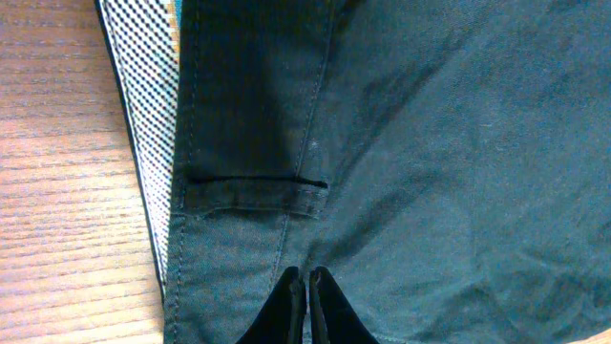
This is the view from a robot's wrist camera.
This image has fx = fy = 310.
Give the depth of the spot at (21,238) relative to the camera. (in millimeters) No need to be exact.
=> Approximately 103 mm
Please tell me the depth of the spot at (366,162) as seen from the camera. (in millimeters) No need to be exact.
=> Approximately 128 mm
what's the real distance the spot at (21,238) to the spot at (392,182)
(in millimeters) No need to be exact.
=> Approximately 138 mm
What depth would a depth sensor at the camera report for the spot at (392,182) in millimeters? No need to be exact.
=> Approximately 136 mm
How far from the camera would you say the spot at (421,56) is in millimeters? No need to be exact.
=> Approximately 112 mm
